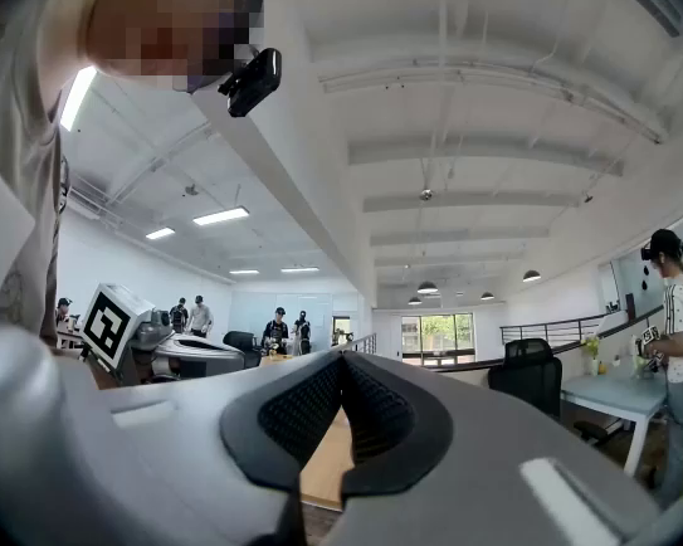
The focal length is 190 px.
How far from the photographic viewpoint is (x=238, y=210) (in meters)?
2.536

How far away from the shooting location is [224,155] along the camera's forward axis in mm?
2376

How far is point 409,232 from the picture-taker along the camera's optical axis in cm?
486.6

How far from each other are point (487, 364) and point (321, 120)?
8.212ft

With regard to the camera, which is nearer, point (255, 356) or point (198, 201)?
point (255, 356)

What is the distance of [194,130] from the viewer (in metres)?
1.700

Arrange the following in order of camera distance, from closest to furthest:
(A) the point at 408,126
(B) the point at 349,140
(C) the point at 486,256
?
(A) the point at 408,126 < (B) the point at 349,140 < (C) the point at 486,256

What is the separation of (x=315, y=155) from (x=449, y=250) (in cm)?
533.4

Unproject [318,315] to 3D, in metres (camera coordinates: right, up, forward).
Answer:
(-0.726, -1.353, 5.997)

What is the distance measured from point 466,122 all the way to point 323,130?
1826mm

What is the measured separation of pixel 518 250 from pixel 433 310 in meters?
3.645

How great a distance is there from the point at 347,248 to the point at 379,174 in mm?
1547

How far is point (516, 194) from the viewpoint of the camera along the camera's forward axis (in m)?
3.053

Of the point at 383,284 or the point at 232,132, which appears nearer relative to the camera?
the point at 232,132

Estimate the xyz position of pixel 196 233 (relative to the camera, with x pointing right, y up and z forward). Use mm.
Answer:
(-4239, 1111, 4716)

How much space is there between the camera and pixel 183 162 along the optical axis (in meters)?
2.340

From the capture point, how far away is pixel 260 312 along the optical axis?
596.5cm

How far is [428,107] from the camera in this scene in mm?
1710

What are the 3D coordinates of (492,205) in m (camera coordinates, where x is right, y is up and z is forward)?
(3.230, 1.408, 3.253)

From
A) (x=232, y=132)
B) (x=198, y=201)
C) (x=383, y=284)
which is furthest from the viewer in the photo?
(x=383, y=284)

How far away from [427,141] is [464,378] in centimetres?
286.3

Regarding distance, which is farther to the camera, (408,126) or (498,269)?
(498,269)

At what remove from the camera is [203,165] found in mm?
2493
